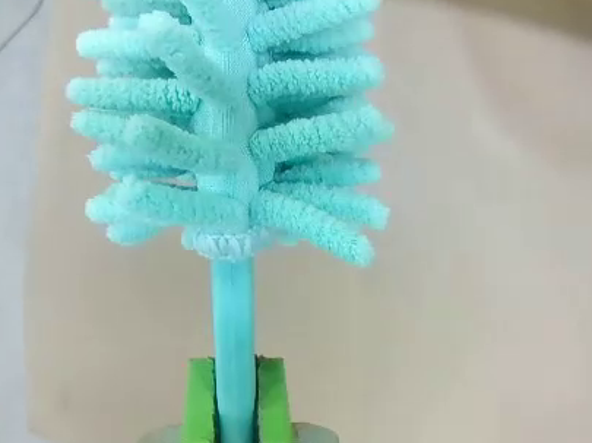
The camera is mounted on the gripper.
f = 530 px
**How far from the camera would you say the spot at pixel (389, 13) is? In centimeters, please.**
About 37cm from the camera.

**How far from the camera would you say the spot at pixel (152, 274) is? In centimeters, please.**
About 40cm from the camera.

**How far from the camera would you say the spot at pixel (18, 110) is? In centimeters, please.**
About 130cm from the camera.

